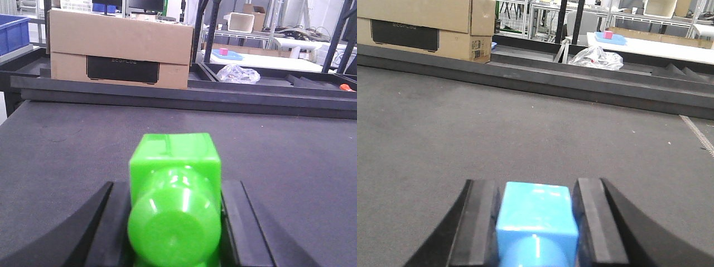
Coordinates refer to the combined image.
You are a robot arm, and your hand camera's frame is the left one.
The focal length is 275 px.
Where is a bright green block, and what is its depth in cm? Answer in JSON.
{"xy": [174, 167], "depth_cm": 8.9}
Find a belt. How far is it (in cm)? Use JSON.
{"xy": [290, 156], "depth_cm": 76.7}
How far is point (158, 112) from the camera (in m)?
0.93
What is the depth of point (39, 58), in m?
1.58
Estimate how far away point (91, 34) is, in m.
0.86
